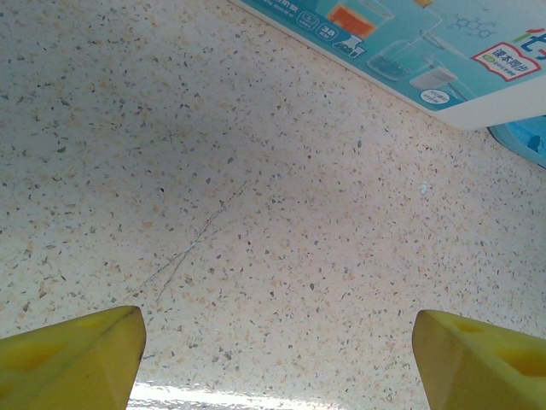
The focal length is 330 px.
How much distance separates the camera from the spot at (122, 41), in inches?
It's 7 inches away.
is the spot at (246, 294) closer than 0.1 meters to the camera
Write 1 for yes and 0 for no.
0
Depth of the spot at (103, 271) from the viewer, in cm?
I'd estimate 18 centimeters.
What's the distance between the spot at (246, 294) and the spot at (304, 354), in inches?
2 inches
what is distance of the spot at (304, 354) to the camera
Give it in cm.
It's about 21 centimeters away.
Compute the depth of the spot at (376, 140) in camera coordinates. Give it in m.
It's 0.24 meters away.
